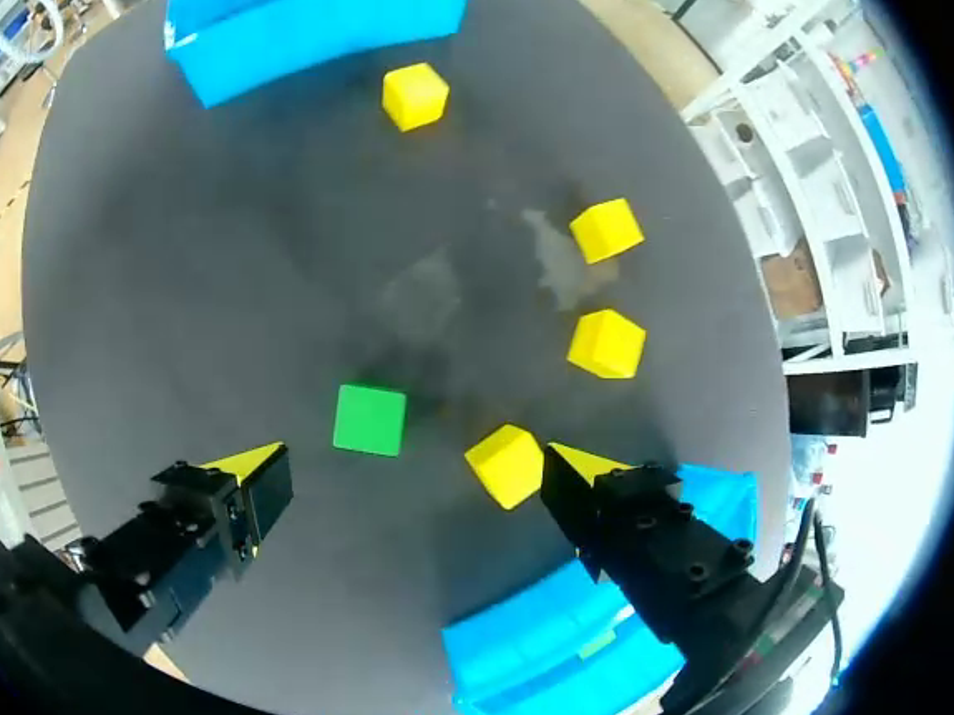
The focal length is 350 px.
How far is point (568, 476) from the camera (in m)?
0.087
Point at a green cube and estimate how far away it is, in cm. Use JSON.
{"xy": [370, 418], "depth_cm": 15.0}
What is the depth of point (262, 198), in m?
0.187
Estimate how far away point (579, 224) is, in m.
0.199
